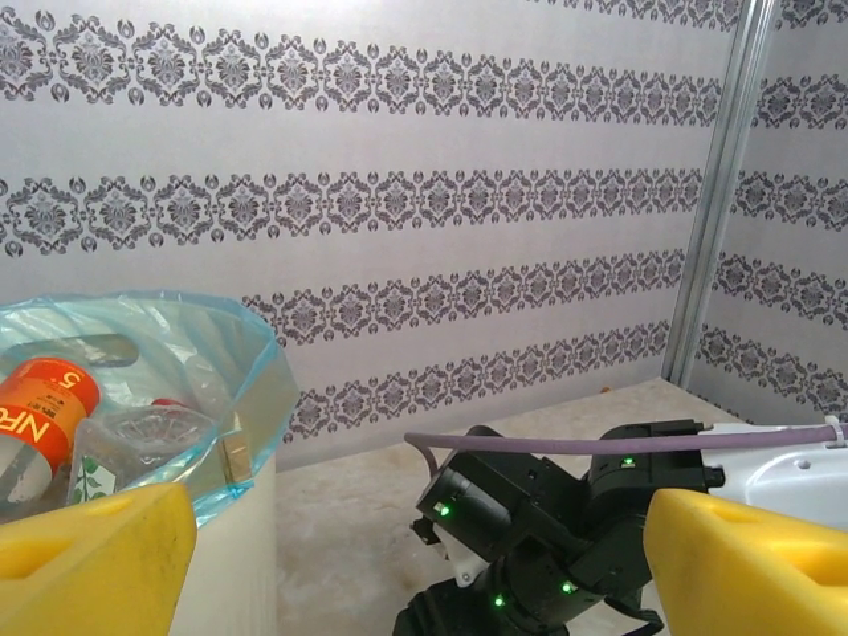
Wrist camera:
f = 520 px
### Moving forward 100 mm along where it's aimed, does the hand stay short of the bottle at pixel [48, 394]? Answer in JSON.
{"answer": true}

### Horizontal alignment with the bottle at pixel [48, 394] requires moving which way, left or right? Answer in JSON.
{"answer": "left"}

